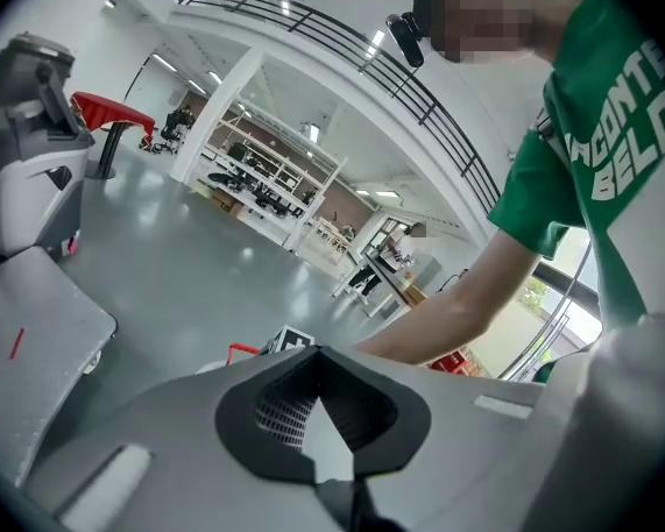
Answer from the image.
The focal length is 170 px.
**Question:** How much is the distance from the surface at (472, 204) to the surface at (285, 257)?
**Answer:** ~3.44 m

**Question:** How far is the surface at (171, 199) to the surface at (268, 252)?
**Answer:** ~1.40 m

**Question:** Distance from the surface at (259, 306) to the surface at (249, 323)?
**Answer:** ~0.22 m

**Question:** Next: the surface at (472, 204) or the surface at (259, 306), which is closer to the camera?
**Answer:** the surface at (259, 306)

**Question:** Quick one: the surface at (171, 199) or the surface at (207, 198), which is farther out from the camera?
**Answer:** the surface at (207, 198)

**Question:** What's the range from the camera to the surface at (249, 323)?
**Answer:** ~1.14 m

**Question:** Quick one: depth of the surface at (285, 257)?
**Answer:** ~2.53 m

